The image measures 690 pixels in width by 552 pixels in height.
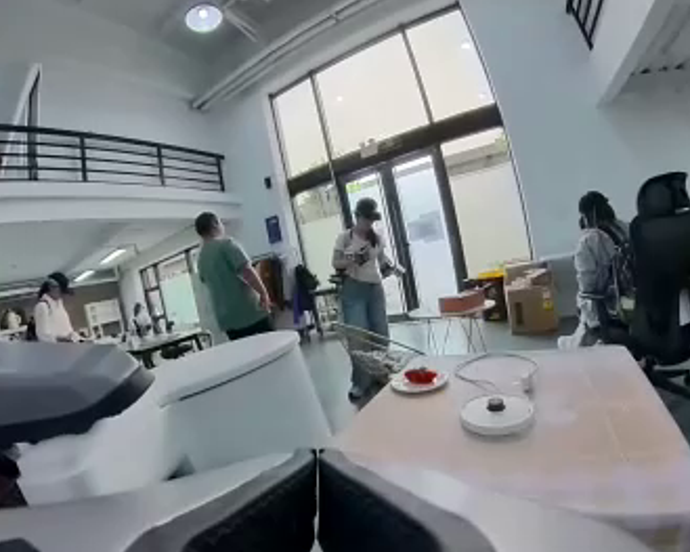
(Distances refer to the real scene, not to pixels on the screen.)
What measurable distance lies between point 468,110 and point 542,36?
1.379m

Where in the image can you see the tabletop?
(594, 460)

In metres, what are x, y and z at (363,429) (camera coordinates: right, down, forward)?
(0.045, 0.333, 0.649)

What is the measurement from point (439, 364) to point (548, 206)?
11.846 ft

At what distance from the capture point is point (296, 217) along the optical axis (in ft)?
17.819

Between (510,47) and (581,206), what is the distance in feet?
10.533

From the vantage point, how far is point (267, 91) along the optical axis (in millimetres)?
5189

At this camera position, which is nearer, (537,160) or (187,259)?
(537,160)

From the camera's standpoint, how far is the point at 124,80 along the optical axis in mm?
4015

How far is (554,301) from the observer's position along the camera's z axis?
3.088 meters

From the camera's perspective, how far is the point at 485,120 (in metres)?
3.948

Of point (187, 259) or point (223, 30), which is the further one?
point (187, 259)

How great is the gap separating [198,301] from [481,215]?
5.193 m

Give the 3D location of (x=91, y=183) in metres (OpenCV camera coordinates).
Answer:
(-3.379, -1.295, 3.428)

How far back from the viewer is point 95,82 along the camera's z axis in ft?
11.845

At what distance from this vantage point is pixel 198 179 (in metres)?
5.217

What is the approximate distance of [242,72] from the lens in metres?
4.736

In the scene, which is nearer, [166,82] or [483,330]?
[483,330]
